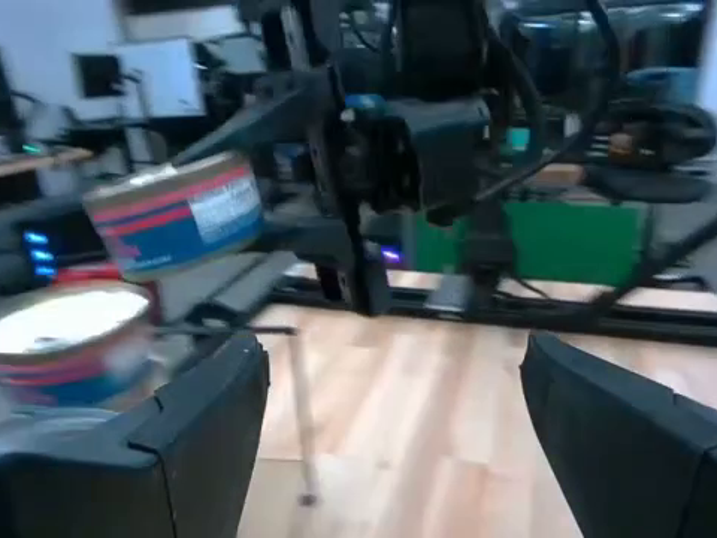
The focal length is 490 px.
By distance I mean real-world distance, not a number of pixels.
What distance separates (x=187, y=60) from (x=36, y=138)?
140.3 centimetres

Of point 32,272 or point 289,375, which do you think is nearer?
point 289,375

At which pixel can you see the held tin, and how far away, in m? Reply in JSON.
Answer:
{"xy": [174, 217], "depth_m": 0.222}

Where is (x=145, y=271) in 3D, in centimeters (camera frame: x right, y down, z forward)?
(-10.2, 0.1, 22.8)

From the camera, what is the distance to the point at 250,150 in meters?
0.24

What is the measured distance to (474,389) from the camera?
23.71 inches

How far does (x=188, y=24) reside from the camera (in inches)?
184.32

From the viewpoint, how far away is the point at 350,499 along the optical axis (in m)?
0.45

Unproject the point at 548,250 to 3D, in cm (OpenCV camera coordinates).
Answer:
(71.2, -6.9, 182.1)

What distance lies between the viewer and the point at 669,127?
97.20 inches

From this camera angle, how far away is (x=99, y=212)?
0.718 feet

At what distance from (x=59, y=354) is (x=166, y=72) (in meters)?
4.57

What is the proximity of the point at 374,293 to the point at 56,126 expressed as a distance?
472.0 cm

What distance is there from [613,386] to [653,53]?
438.5 centimetres

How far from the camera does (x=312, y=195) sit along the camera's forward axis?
0.908 ft

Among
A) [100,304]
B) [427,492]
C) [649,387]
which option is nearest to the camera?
[649,387]

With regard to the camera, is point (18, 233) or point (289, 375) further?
point (18, 233)

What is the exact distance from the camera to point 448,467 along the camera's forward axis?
1.586 ft
